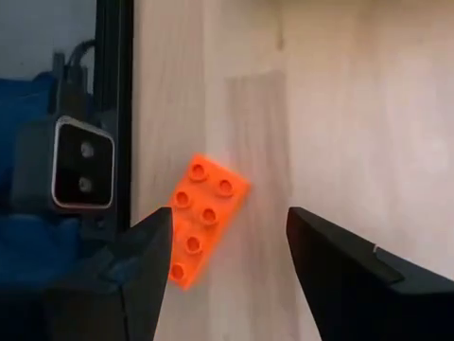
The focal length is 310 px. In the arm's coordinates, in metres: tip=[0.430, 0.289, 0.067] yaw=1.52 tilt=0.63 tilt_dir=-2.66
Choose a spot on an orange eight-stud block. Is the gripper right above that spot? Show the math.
Orange eight-stud block: pixel (205, 218)
Where the gripper would land: (265, 222)
Error right in the image ≈ -0.027 m
Error up in the image ≈ 0.002 m
Image right, in the arm's axes = (cos(yaw), sin(yaw)) = (cos(1.52), sin(1.52)) = (0.051, 0.999)
Image up, in the arm's axes = (-sin(yaw), cos(yaw)) = (-0.999, 0.051)
Move = error right * image right + error up * image up = -0.027 * (0.051, 0.999) + 0.002 * (-0.999, 0.051) = (-0.003, -0.027) m
New position = tip + move = (0.430, 0.289) + (-0.003, -0.027) = (0.427, 0.262) m
Length of the move = sqrt((-0.003)^2 + (-0.027)^2) = 0.027 m
Lined up (within 0.02 m)? 0.027 >= 0.02, so no
